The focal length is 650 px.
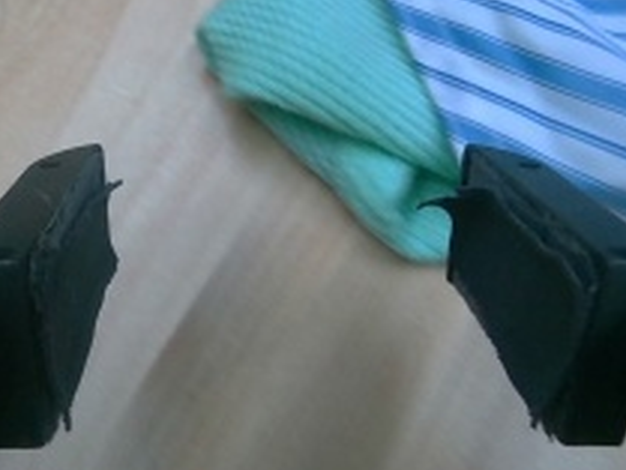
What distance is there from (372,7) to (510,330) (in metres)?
0.073

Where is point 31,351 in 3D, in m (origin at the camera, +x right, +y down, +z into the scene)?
(-0.032, 0.014, 0.072)

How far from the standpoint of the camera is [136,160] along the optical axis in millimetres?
137

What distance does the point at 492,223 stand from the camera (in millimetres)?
93

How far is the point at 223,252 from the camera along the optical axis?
13.0 cm

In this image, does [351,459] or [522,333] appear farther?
[351,459]

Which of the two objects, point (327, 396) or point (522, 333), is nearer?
point (522, 333)

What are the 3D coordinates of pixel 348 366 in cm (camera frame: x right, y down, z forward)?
(0.6, 2.4, 12.3)

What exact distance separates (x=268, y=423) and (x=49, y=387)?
0.051 metres

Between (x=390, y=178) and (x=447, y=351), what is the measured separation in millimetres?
34

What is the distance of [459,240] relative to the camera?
103 millimetres

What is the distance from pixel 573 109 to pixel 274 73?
57 millimetres

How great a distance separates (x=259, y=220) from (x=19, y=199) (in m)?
0.057

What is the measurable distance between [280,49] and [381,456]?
0.258 feet

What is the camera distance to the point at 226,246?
130mm

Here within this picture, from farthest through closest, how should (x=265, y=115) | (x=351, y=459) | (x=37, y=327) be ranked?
(x=265, y=115), (x=351, y=459), (x=37, y=327)

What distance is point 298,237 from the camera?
0.132 metres

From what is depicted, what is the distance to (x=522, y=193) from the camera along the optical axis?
89mm

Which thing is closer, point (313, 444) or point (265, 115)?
point (313, 444)

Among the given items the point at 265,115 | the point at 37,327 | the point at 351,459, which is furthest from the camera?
the point at 265,115

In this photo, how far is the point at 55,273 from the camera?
76 mm

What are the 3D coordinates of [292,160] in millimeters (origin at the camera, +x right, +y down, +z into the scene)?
(-5, -16, 138)

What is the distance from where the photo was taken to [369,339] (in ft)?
0.409
